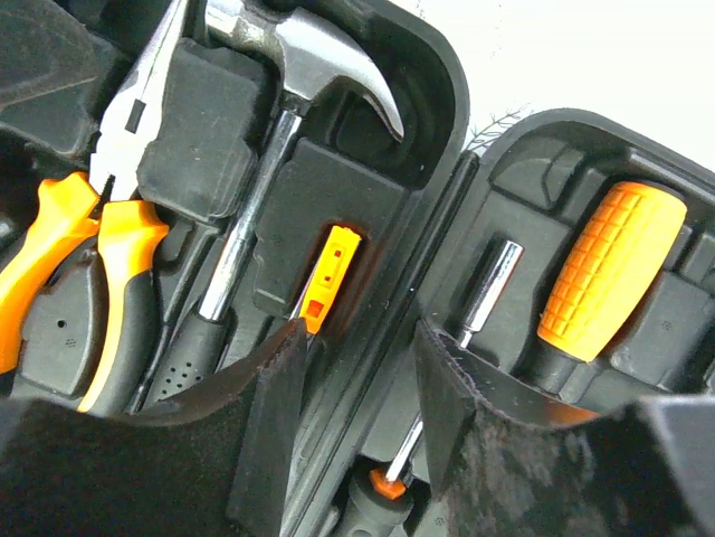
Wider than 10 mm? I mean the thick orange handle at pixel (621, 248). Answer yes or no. Yes
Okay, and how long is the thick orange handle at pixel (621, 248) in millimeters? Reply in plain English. I'd guess 61 mm.
